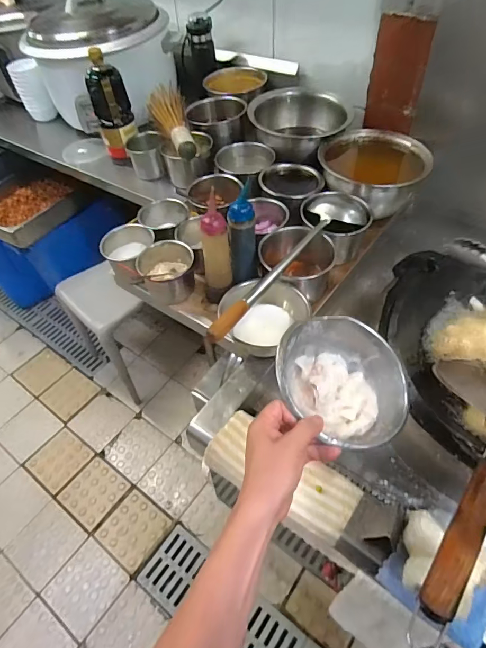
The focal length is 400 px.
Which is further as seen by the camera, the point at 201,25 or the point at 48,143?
the point at 48,143

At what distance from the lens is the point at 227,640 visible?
31.5 cm

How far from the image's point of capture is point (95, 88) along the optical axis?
1.058m

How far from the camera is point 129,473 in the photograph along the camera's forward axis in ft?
4.910

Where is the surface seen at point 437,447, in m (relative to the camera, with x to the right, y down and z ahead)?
(0.309, 0.196, 0.632)

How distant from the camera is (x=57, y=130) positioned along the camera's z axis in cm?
151.2

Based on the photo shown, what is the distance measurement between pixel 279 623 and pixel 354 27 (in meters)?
1.723

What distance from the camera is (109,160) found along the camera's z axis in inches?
49.10

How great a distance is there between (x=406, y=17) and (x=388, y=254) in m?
0.593

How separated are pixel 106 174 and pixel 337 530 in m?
1.221

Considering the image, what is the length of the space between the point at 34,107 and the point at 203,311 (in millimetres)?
1148

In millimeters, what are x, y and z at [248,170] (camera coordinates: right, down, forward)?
(14, -426, 1107)

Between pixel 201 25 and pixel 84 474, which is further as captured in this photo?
pixel 84 474

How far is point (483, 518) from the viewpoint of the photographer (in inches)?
15.99

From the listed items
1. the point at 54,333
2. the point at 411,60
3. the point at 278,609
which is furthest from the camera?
the point at 54,333

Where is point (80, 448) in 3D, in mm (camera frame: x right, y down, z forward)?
(-650, 497, 1594)

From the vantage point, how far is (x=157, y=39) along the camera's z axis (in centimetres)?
125.3

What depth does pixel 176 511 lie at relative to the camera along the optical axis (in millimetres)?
1404

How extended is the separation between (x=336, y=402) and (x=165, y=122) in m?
0.896

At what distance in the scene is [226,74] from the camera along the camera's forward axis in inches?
48.57

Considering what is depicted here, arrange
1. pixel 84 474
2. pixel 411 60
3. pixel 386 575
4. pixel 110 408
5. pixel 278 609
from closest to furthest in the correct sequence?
pixel 386 575
pixel 411 60
pixel 278 609
pixel 84 474
pixel 110 408

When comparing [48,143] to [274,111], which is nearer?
[274,111]

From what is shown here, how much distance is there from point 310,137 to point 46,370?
152.5 centimetres
